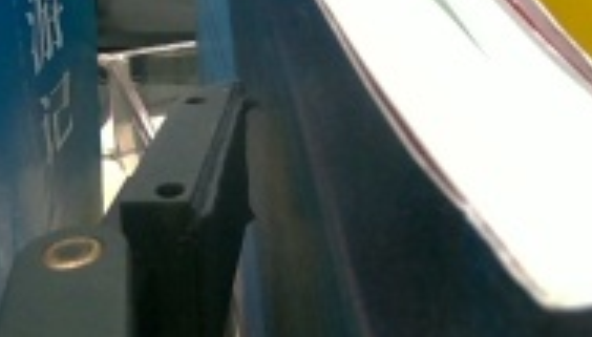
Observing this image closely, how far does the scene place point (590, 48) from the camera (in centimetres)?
14.1

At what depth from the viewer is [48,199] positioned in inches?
7.80

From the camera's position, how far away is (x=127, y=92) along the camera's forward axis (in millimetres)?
240

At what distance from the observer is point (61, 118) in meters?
0.209

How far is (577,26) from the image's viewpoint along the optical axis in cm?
14.2

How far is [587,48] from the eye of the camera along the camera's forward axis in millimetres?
142

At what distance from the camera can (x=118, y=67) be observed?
0.246 m
